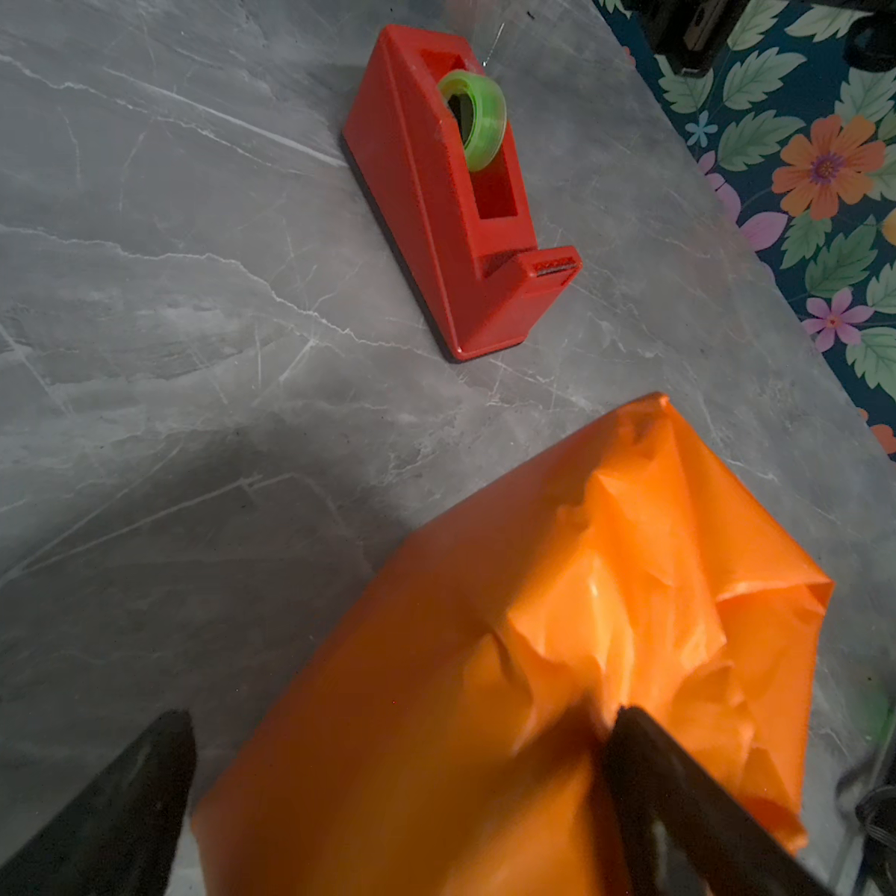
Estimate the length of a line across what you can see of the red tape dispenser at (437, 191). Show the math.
Actual size: about 7.7 cm
Opposite edges: (381, 220), (516, 153)
Size in pixels = sqrt((516 - 381)^2 + (220 - 153)^2) = 151 px
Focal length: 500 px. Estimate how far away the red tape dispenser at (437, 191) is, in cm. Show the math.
Depth = focal length * actual size / size in pixels = 500 * 7.7 / 151 = 25.5 cm
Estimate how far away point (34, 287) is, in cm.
19.5
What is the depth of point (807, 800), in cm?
29.6
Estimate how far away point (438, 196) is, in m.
0.251
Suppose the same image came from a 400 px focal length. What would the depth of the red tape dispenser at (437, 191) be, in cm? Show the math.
Depth = focal length * actual size / size in pixels = 400 * 7.7 / 151 = 20.4 cm
